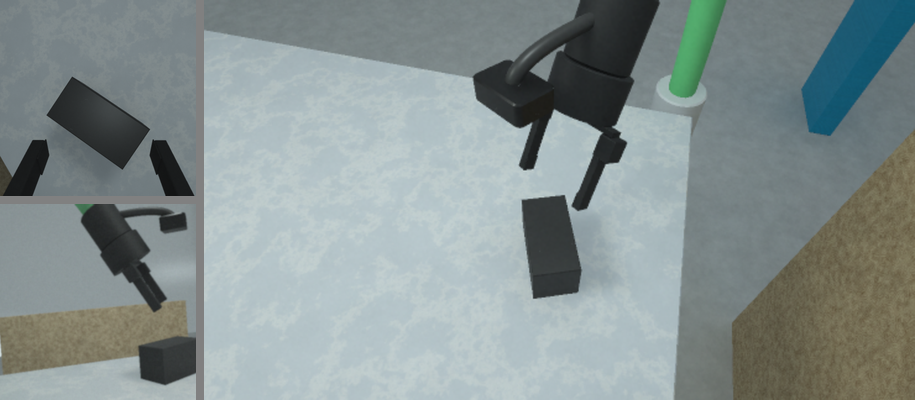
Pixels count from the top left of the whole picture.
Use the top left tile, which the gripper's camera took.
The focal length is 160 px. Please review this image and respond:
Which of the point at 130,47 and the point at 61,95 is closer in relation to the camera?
the point at 61,95

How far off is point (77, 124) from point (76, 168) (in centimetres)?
9.8

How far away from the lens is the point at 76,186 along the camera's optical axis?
0.25 meters

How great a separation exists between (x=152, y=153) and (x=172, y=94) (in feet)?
0.49

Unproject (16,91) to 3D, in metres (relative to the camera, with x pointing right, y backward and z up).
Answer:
(-0.132, -0.270, 0.011)

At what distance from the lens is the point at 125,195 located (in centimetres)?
24.3

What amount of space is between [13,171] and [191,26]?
356 mm

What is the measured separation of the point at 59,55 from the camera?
26.3cm

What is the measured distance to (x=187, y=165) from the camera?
0.768 feet

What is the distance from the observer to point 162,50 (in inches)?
9.60

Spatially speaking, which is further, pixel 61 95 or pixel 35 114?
pixel 35 114

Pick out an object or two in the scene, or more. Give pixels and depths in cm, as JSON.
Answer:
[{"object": "block", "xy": [98, 122], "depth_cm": 19.1}]

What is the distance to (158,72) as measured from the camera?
24.3cm

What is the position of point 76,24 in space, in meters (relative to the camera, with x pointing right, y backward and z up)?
(-0.034, -0.262, 0.117)

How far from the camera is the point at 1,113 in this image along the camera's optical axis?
0.893ft

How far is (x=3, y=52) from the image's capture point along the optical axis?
0.28 m

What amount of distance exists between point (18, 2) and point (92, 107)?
225 mm
